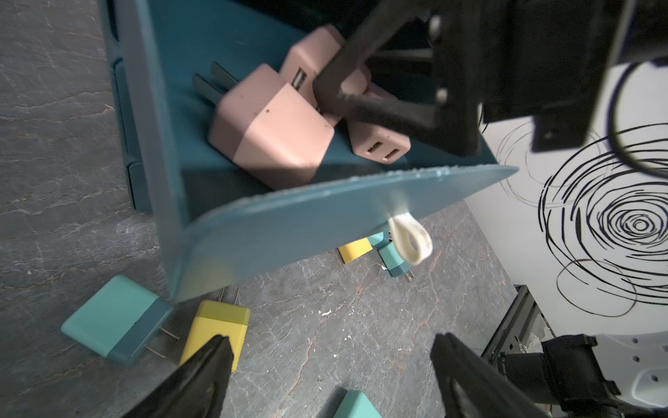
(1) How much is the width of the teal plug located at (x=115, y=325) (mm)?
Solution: 47mm
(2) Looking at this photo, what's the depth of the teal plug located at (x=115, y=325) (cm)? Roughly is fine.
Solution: 15cm
